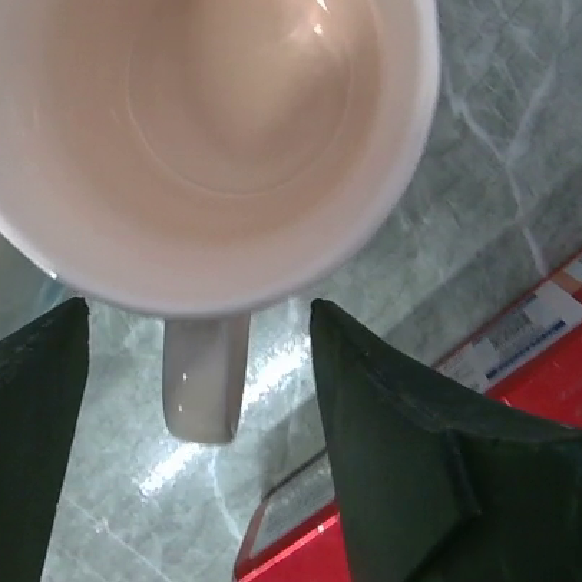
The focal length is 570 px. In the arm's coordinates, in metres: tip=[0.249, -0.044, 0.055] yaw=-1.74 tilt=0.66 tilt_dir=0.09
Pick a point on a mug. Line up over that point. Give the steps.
Mug: pixel (194, 116)
Spot straight below the gripper: (198, 313)
Gap right in the image ≈ -0.007 m
Gap up in the image ≈ 0.051 m
Image right, in the arm's axes = (cos(yaw), sin(yaw)) = (cos(-1.74), sin(-1.74)) = (-0.168, -0.986)
Image up, in the arm's axes = (-sin(yaw), cos(yaw)) = (0.986, -0.168)
Move = gap right × image right + gap up × image up = -0.007 × (-0.168, -0.986) + 0.051 × (0.986, -0.168) = (0.051, -0.002) m
Goal = tip + move = (0.249, -0.044) + (0.051, -0.002) = (0.300, -0.046) m
Distance to move = √(0.051² + (-0.002)²) = 0.051 m
Lined up already (within 0.02 m)? 0.051 ≥ 0.02, so no
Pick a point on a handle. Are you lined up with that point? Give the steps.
Handle: pixel (202, 350)
Spot straight below the gripper: (198, 313)
Gap right in the image ≈ 0.009 m
Gap up in the image ≈ 0.003 m
Image right, in the arm's axes = (cos(yaw), sin(yaw)) = (cos(-1.74), sin(-1.74)) = (-0.168, -0.986)
Image up, in the arm's axes = (-sin(yaw), cos(yaw)) = (0.986, -0.168)
Move = gap right × image right + gap up × image up = 0.009 × (-0.168, -0.986) + 0.003 × (0.986, -0.168) = (0.001, -0.009) m
Goal = tip + move = (0.249, -0.044) + (0.001, -0.009) = (0.250, -0.053) m
Distance to move = √(0.001² + (-0.009)²) = 0.009 m
Lined up (within 0.02 m)? 0.009 < 0.02, so yes
